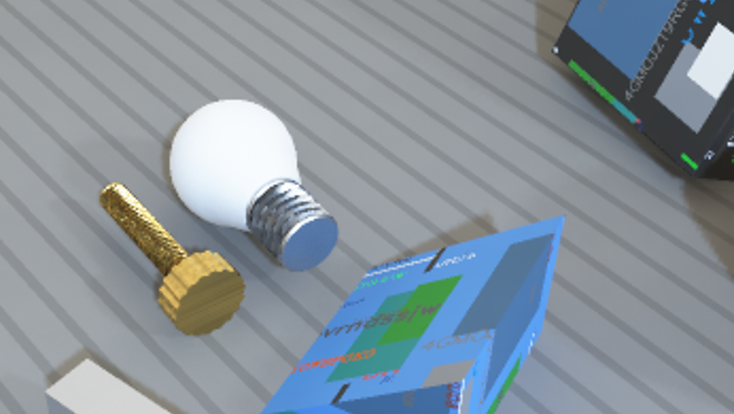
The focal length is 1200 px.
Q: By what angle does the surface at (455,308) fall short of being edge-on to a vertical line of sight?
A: 51°
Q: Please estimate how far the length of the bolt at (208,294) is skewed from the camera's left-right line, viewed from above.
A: 53°
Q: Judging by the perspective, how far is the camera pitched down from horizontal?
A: 40°
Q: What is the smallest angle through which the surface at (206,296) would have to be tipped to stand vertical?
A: 0°
